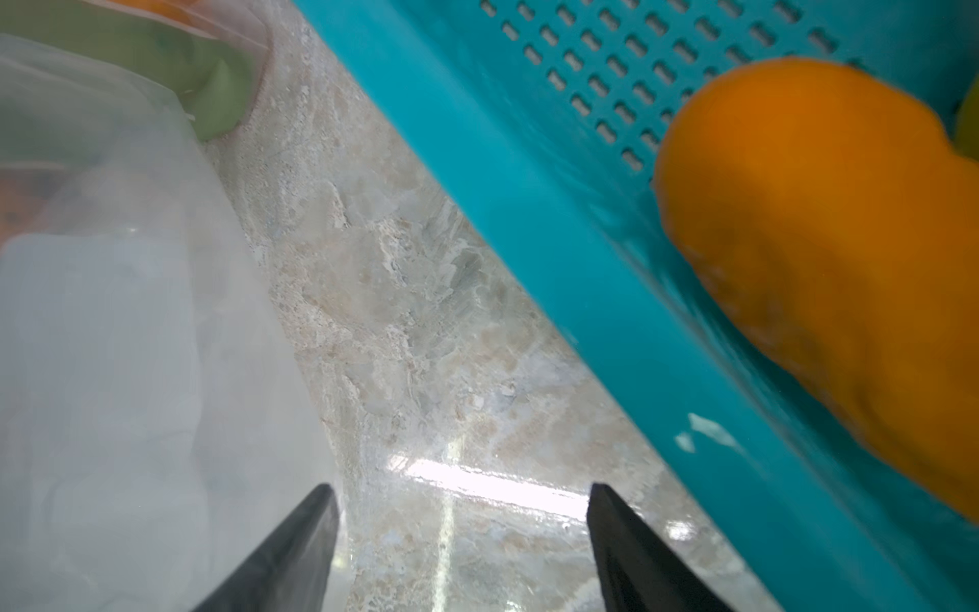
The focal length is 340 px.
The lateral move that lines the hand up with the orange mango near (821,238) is 6.8 cm to the right.
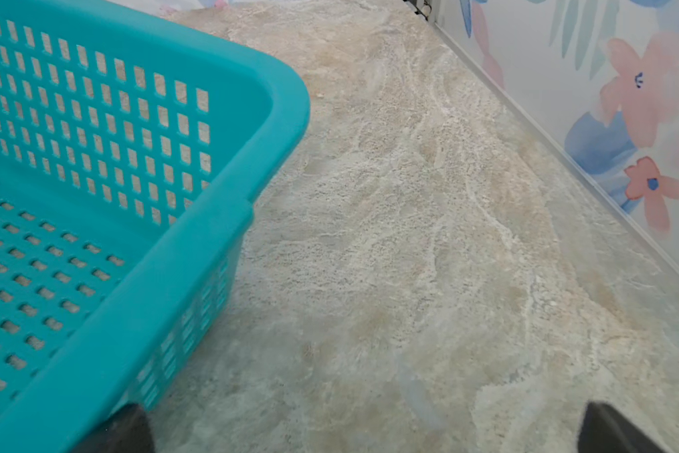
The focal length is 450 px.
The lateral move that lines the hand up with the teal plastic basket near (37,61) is 16.1 cm to the left.
